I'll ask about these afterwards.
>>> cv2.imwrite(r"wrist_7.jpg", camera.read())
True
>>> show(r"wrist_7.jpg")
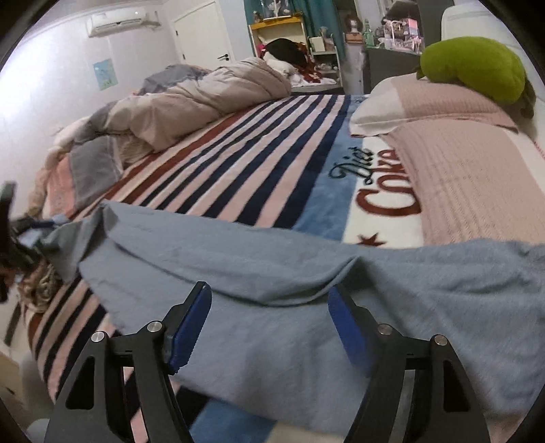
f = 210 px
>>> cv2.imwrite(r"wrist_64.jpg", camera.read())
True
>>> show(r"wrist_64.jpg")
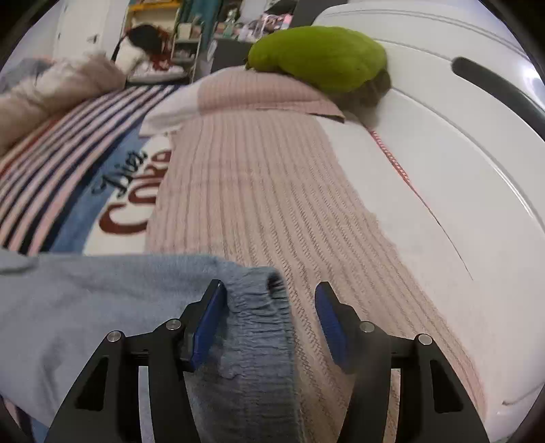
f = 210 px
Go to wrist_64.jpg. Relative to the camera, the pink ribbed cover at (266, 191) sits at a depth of 22.1cm.
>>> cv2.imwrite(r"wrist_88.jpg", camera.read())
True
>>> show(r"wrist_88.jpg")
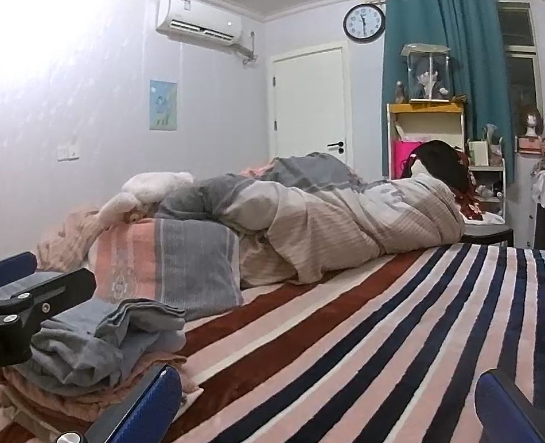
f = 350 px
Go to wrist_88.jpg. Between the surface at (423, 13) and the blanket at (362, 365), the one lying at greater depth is the surface at (423, 13).
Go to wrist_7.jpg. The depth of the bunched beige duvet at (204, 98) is 69.0cm.
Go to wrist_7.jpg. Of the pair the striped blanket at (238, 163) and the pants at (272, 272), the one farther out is the striped blanket.
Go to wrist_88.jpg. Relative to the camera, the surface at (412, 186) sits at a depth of 112.0cm.
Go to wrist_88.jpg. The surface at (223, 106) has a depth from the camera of 327.9cm.
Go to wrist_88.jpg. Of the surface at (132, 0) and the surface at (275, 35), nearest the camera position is the surface at (132, 0).
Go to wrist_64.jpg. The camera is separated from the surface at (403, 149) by 32.9cm.
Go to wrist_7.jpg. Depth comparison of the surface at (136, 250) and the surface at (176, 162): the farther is the surface at (176, 162).
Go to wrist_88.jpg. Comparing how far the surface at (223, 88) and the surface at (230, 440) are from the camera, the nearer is the surface at (230, 440).
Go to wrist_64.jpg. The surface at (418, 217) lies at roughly 24.2cm from the camera.
